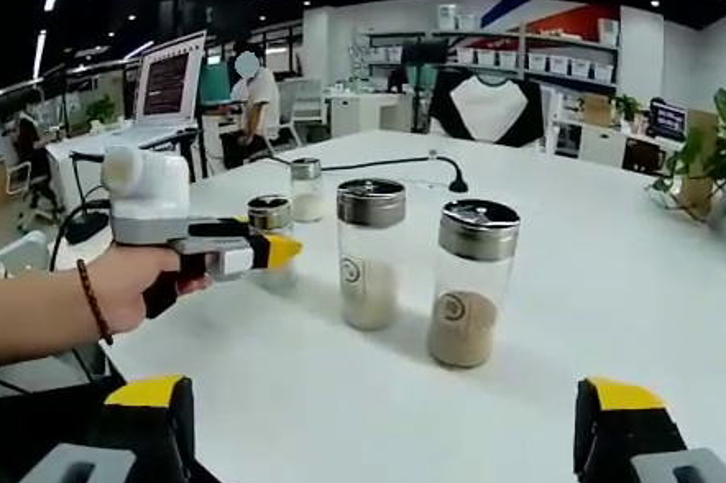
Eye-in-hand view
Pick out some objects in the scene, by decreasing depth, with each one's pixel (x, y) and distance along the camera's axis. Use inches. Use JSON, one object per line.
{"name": "white storage bin", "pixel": [445, 13], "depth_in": 182.3}
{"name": "white storage bin", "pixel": [605, 73], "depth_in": 145.6}
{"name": "white storage bin", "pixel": [608, 28], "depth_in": 136.5}
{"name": "green potted plant", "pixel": [628, 107], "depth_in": 92.9}
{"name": "green potted plant", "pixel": [102, 110], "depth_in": 83.4}
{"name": "laptop", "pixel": [168, 86], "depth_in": 29.1}
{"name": "glass jar with metal lid", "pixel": [309, 204], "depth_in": 19.3}
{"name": "glass jar with metal lid", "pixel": [270, 214], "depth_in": 12.6}
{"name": "glass jar with metal lid", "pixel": [372, 212], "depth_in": 9.9}
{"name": "glass jar with metal lid", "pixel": [478, 239], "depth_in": 8.1}

